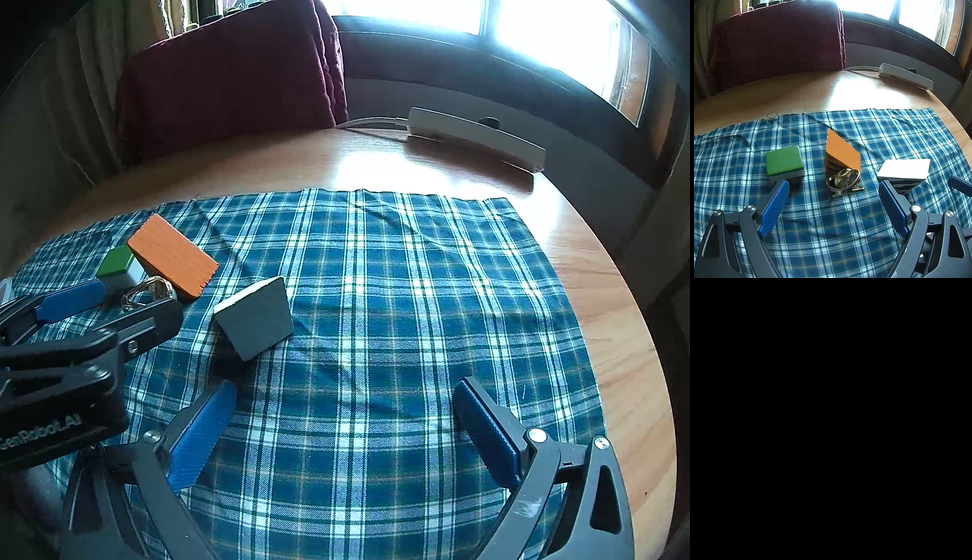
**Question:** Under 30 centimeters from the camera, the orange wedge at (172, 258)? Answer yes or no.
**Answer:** yes

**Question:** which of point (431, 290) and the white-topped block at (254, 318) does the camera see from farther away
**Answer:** point (431, 290)

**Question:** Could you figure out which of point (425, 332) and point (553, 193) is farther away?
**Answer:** point (553, 193)

